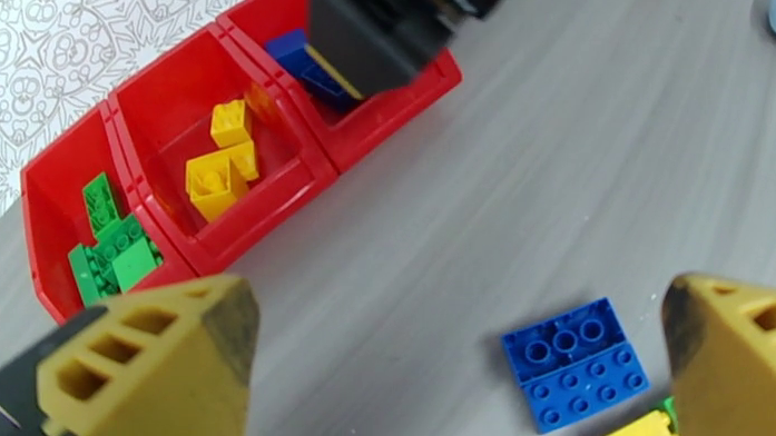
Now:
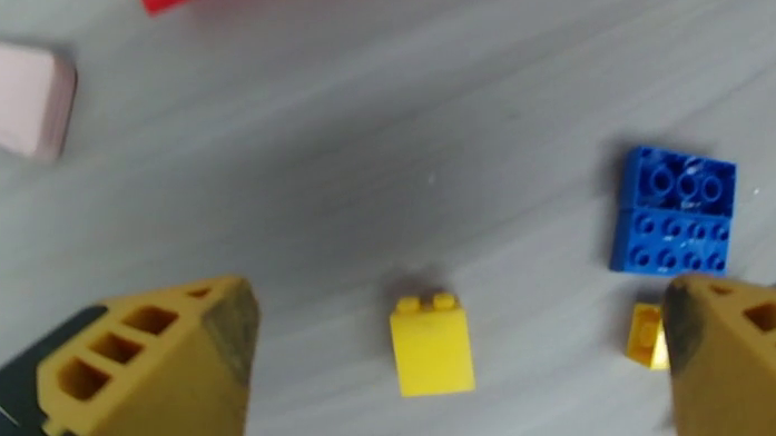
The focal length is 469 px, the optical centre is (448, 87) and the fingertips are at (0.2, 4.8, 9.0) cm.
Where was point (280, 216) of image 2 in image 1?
out of view
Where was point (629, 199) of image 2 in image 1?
[516, 379]
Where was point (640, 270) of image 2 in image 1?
[559, 425]
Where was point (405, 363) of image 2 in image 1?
out of view
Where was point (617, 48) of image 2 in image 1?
[457, 262]
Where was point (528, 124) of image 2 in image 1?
[409, 359]
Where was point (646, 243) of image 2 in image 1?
[550, 403]
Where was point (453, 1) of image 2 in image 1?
[311, 290]
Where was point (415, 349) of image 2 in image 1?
out of view
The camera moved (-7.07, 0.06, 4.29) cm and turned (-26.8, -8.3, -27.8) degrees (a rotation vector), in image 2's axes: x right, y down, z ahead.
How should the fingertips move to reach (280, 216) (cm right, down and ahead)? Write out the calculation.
In image 1: out of view, so can't triangulate
Depth ≈ 21.6 cm
Right of the camera ≈ -8.5 cm
Down from the camera ≈ 6.5 cm
From the fingertips = (right, down, depth) − fingertips = (-8.5, 6.5, 21.6) − (0.2, 4.8, 9.0) = (-8.7, 1.7, 12.6) cm
Would closing now pinch that exact spot? no
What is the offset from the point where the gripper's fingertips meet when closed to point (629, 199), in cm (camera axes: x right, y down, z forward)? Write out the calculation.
In image 1: (516, 379)
Lens distortion: too large to triangulate
Depth ≈ 21.2 cm
Right of the camera ≈ 8.9 cm
Down from the camera ≈ 5.5 cm
From the fingertips = (right, down, depth) − fingertips = (8.9, 5.5, 21.2) − (0.2, 4.8, 9.0) = (8.7, 0.7, 12.2) cm
Would closing now pinch that exact spot? no
